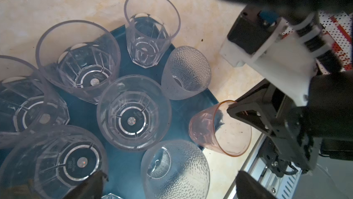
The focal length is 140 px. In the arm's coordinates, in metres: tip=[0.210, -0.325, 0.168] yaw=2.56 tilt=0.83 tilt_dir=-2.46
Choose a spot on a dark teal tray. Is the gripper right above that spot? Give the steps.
Dark teal tray: at (126, 177)
Where the gripper would land: (139, 160)
Gap right in the image ≈ -0.019 m
Gap up in the image ≈ -0.023 m
Image right, in the arm's axes = (cos(yaw), sin(yaw)) = (cos(2.56), sin(2.56)) = (-0.836, 0.549)
Image up, in the arm's axes = (-sin(yaw), cos(yaw)) = (-0.549, -0.836)
Move = gap right · image right + gap up · image up = -0.019 · (-0.836, 0.549) + (-0.023) · (-0.549, -0.836) = (0.029, 0.009) m
New position = tip + move = (0.210, -0.325) + (0.029, 0.009) = (0.239, -0.316) m
Distance to move = √(0.029² + 0.009²) = 0.030 m
Lined up (within 0.02 m)? 0.030 ≥ 0.02, so no
